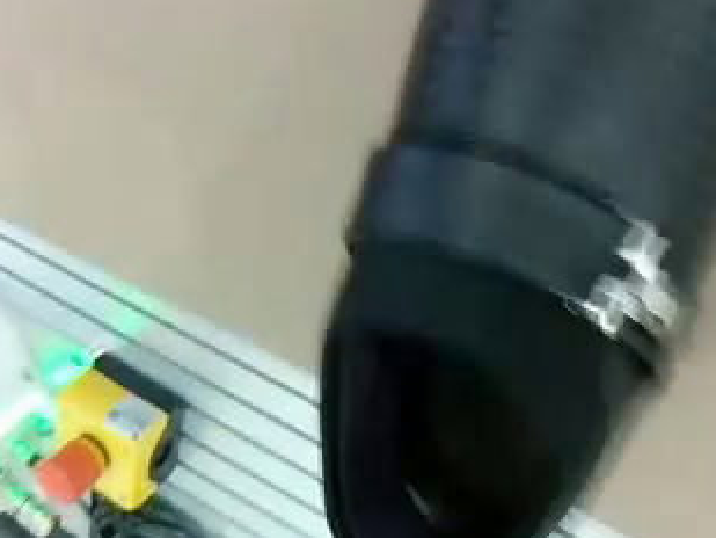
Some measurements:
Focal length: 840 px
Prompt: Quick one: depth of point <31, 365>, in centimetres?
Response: 62.2 cm

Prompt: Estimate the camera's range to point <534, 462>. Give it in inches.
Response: 7.4 in

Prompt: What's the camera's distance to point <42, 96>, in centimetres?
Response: 32.4 cm

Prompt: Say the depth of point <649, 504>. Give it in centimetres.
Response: 27.9 cm

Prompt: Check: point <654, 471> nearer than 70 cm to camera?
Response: Yes

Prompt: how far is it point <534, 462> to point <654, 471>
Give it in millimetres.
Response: 109 mm

